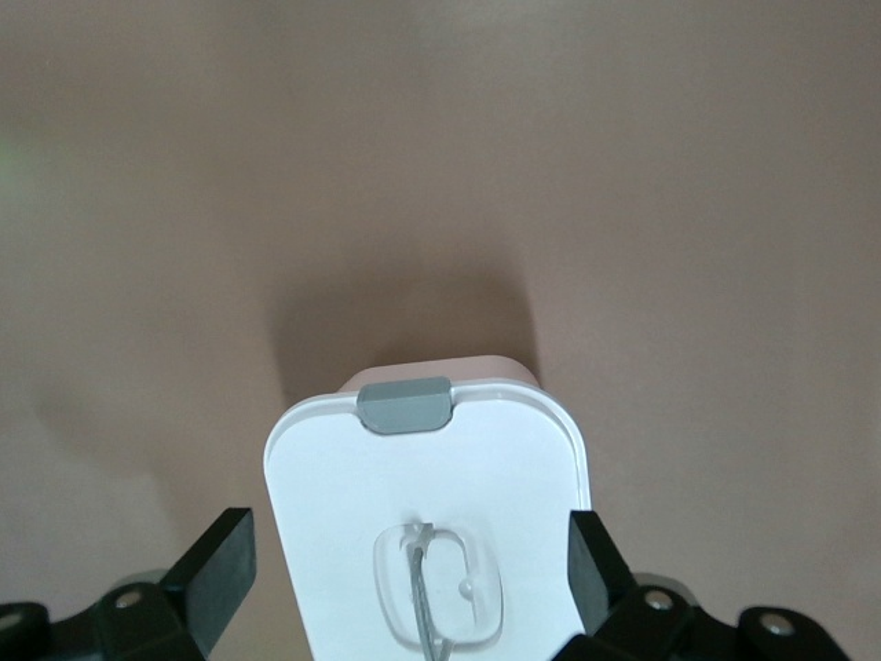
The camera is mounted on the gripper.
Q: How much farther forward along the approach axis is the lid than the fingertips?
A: Along the gripper's pointing direction, the lid lies ahead of the fingertips by 0.217 m.
